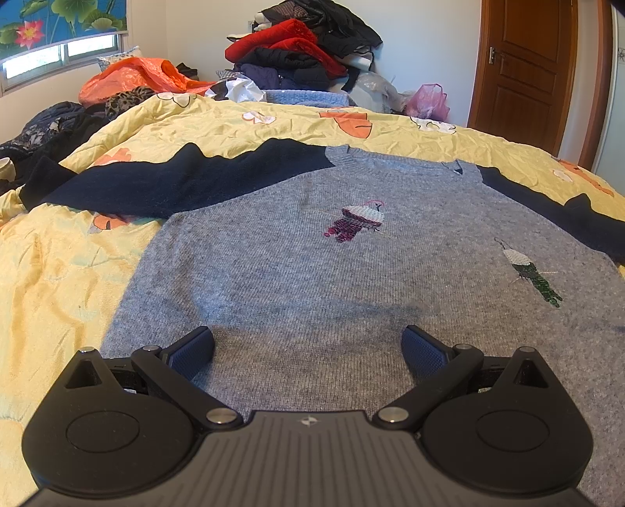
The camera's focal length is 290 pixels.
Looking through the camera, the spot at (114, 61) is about 1.32 meters away.
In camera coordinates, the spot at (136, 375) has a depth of 0.08 meters.
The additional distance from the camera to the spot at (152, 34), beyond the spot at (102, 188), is 1.47 meters.
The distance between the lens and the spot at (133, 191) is 0.26 meters.
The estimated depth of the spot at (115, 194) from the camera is 0.26 meters.
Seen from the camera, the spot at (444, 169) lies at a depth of 0.34 meters.
